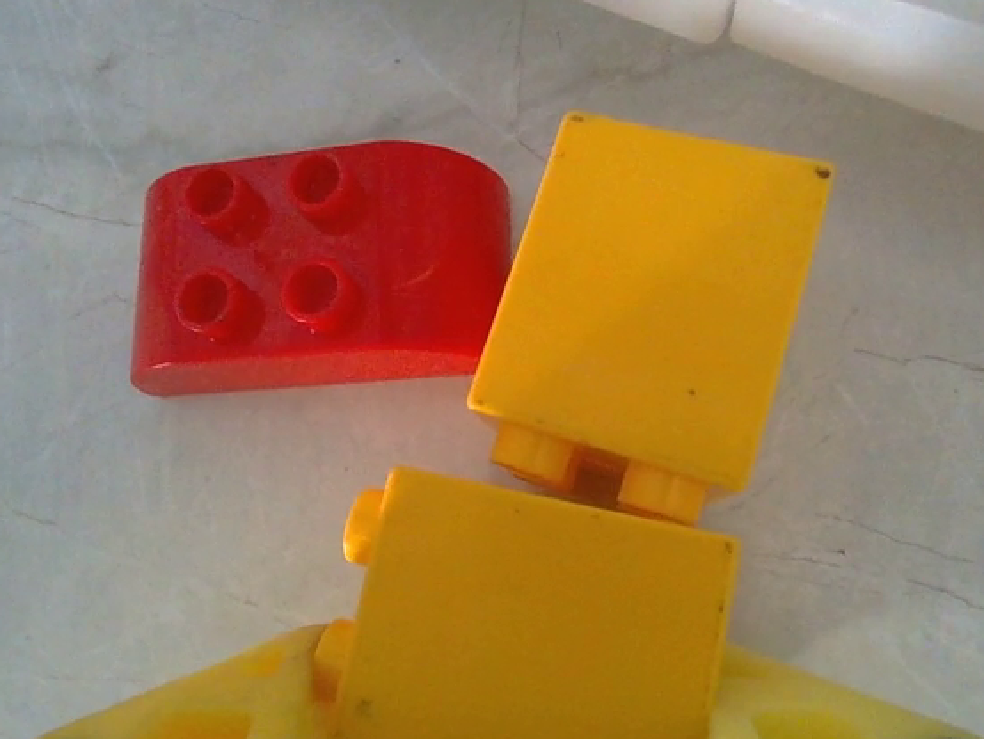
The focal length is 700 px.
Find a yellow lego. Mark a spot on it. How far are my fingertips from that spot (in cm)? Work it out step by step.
Where the fingertips would meet: at (501, 672), depth: about 9.3 cm
Yellow lego: at (535, 663), depth: about 7.3 cm
Ahead = object depth - fingertip depth = 7.3 - 9.3 = -2.0 cm
Right of the fingertips: about 0.3 cm
Down from the fingertips: about -0.9 cm
Total distance = sqrt(ahead^2 + right^2 + down^2) = sqrt((-2.0)^2 + 0.3^2 + (-0.9)^2) = 2.2 cm
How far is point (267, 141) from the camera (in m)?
0.13
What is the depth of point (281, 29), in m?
0.13
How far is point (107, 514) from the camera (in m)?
0.12
